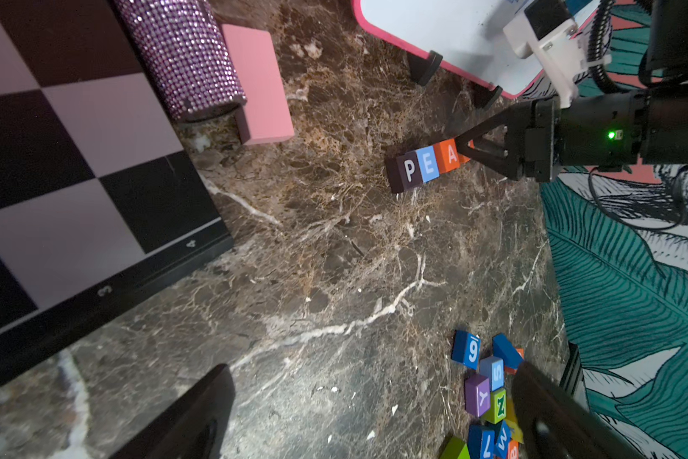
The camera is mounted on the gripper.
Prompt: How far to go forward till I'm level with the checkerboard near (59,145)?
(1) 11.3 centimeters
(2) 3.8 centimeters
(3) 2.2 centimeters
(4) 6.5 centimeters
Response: (2)

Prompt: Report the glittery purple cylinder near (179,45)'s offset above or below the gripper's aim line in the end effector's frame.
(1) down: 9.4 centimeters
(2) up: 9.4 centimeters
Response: (2)

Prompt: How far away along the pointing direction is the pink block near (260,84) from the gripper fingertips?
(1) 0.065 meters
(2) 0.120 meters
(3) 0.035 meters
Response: (2)

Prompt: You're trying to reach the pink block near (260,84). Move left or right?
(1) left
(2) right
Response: (1)

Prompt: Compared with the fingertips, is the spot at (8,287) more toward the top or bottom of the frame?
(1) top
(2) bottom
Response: (1)

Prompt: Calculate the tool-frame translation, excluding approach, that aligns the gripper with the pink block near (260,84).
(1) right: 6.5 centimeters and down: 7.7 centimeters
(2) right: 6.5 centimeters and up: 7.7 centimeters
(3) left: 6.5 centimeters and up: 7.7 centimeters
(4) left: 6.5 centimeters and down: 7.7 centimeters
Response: (3)

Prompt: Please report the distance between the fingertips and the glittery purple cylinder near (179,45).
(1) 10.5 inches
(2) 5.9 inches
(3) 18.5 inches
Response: (2)

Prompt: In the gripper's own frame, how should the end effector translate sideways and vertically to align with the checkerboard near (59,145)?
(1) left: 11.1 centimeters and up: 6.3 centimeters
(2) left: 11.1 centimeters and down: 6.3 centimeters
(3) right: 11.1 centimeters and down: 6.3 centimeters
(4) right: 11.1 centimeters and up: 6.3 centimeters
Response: (1)

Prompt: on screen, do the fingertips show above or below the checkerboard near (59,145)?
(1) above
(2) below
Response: (2)

